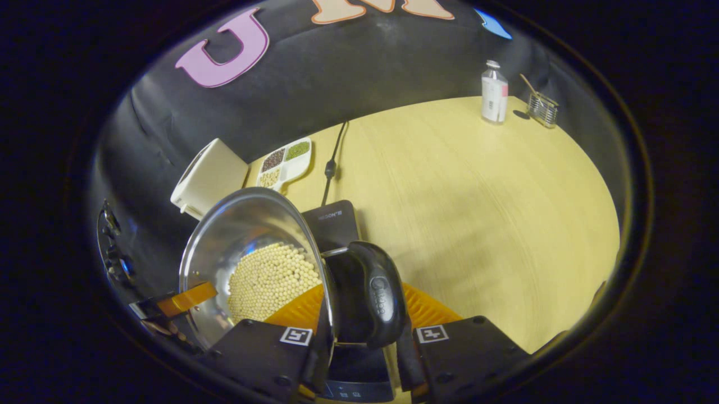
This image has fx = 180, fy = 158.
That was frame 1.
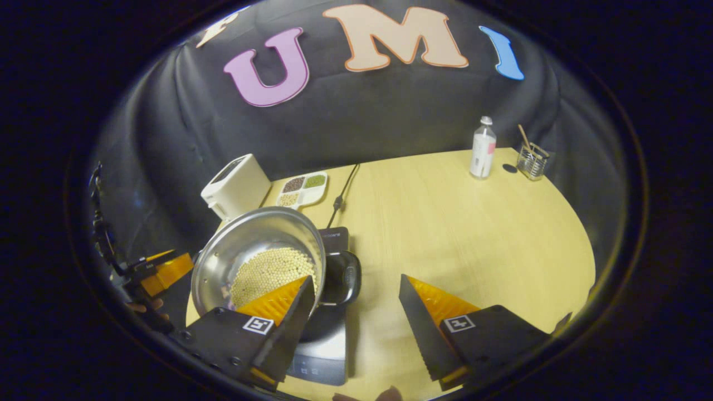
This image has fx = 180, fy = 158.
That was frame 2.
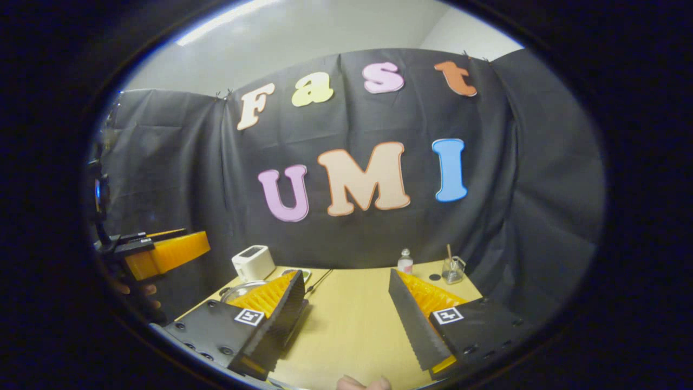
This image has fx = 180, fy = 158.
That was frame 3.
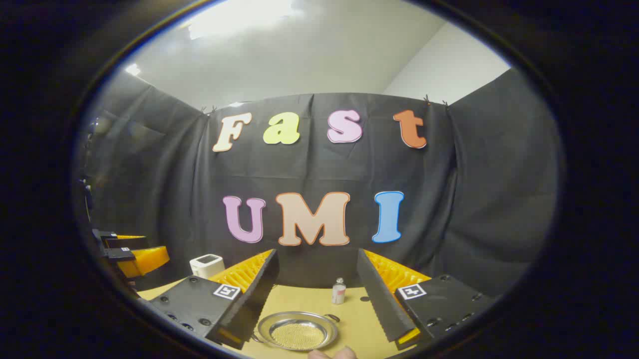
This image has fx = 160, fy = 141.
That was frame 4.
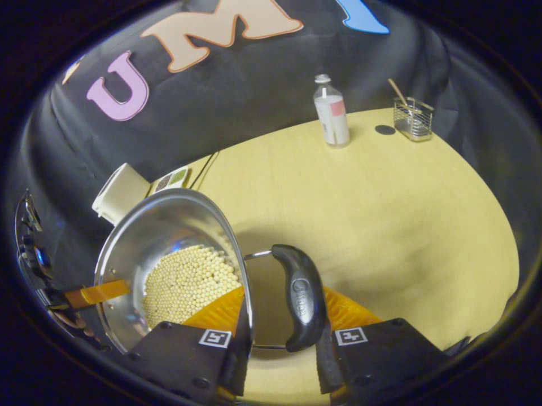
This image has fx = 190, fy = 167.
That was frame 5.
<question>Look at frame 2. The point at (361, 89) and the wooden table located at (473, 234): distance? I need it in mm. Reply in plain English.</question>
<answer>About 489 millimetres apart.</answer>
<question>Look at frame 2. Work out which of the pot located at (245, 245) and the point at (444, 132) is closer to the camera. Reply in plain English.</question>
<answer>The pot located at (245, 245) is the nearer one.</answer>
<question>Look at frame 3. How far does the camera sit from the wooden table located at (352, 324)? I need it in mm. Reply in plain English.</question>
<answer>Depth: 428 millimetres.</answer>
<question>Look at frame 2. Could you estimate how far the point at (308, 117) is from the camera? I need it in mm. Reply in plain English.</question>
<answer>Looks like 458 millimetres.</answer>
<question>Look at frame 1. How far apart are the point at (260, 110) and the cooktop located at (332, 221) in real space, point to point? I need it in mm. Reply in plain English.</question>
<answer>Close to 415 millimetres.</answer>
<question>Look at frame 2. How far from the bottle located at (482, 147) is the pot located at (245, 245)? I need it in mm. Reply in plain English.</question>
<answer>They're about 575 millimetres apart.</answer>
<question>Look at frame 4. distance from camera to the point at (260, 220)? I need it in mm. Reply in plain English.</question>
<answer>Its depth is about 776 millimetres.</answer>
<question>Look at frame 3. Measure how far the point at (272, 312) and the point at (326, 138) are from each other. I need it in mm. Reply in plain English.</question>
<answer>About 745 millimetres.</answer>
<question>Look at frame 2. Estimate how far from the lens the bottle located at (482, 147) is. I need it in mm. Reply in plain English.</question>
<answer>343 millimetres or so.</answer>
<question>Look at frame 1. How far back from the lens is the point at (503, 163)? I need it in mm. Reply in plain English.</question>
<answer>About 244 millimetres.</answer>
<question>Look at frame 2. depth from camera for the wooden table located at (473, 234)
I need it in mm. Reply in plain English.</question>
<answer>I'd say 304 millimetres.</answer>
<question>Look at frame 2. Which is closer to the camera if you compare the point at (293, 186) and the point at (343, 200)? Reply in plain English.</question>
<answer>The point at (343, 200) is nearer.</answer>
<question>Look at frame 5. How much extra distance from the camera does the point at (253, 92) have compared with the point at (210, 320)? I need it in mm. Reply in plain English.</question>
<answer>328 millimetres, approximately.</answer>
